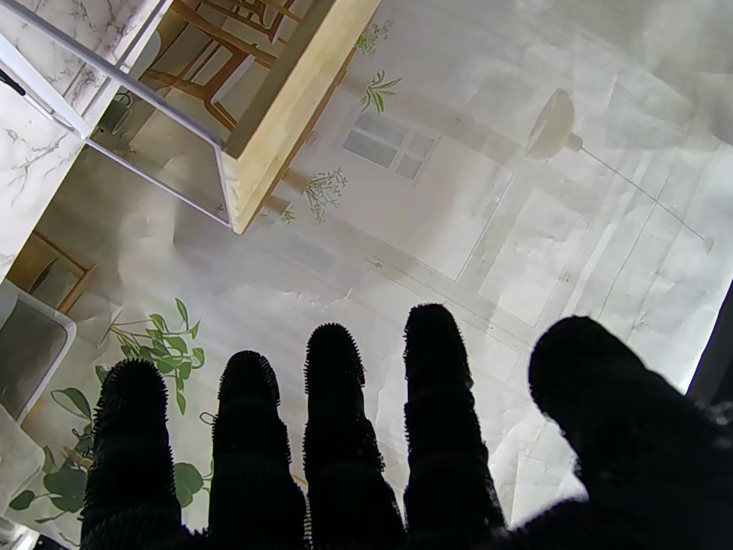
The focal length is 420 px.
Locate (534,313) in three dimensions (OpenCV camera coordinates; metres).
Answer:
(0.291, 0.068, 0.739)

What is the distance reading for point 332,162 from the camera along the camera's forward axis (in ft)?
2.460

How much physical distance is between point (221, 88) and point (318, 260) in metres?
0.365

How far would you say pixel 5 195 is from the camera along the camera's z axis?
344mm

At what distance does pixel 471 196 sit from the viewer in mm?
730

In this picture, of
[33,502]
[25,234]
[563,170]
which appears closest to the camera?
[25,234]

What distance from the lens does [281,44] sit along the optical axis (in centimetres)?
78.5

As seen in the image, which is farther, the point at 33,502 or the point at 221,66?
the point at 221,66

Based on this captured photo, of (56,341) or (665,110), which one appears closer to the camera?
(56,341)

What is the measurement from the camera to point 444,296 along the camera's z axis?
28.13 inches

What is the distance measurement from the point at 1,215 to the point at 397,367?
55.3 cm

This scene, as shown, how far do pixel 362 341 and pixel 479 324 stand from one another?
0.667 ft

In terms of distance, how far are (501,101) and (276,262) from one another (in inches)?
19.02

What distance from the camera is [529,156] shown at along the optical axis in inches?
29.32

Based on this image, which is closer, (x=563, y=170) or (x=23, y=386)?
(x=23, y=386)

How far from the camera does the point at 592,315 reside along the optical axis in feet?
2.508

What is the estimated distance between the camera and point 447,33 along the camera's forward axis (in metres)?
0.756

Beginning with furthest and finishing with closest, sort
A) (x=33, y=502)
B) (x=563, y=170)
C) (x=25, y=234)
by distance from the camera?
1. (x=563, y=170)
2. (x=33, y=502)
3. (x=25, y=234)

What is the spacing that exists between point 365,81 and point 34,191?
22.22 inches

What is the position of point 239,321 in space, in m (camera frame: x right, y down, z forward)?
(-0.216, 0.080, 0.700)

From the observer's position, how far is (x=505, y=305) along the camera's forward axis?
73.0 centimetres

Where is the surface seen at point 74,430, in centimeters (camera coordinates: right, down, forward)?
(-44.8, 23.8, 61.5)

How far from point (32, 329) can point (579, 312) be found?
904 mm
